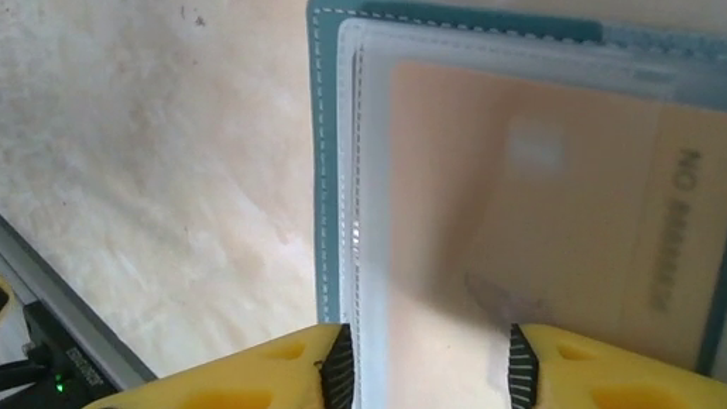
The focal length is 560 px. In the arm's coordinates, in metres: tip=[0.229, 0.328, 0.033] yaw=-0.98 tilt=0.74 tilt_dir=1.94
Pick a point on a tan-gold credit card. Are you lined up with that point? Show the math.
Tan-gold credit card: at (599, 206)
Spot straight below the gripper: (464, 327)
Offset right in the image ≈ 0.021 m
Offset up in the image ≈ 0.029 m
Image right, in the arm's axes = (cos(yaw), sin(yaw)) = (cos(-0.98), sin(-0.98)) = (0.557, -0.830)
Image up, in the arm's axes = (-sin(yaw), cos(yaw)) = (0.830, 0.557)
Move = offset right · image right + offset up · image up = 0.021 · (0.557, -0.830) + 0.029 · (0.830, 0.557) = (0.036, -0.001) m
New position = tip + move = (0.229, 0.328) + (0.036, -0.001) = (0.265, 0.327) m
Length of the move = √(0.036² + (-0.001)²) = 0.036 m
Lined up (within 0.02 m)? 0.036 ≥ 0.02, so no
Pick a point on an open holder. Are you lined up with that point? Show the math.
Open holder: at (319, 121)
Spot straight below the gripper: (464, 327)
Offset right in the image ≈ -0.039 m
Offset up in the image ≈ 0.031 m
Image right, in the arm's axes = (cos(yaw), sin(yaw)) = (cos(-0.98), sin(-0.98)) = (0.557, -0.830)
Image up, in the arm's axes = (-sin(yaw), cos(yaw)) = (0.830, 0.557)
Move = offset right · image right + offset up · image up = -0.039 · (0.557, -0.830) + 0.031 · (0.830, 0.557) = (0.004, 0.050) m
New position = tip + move = (0.229, 0.328) + (0.004, 0.050) = (0.233, 0.378) m
Length of the move = √(0.004² + 0.050²) = 0.050 m
Lined up (within 0.02 m)? 0.050 ≥ 0.02, so no
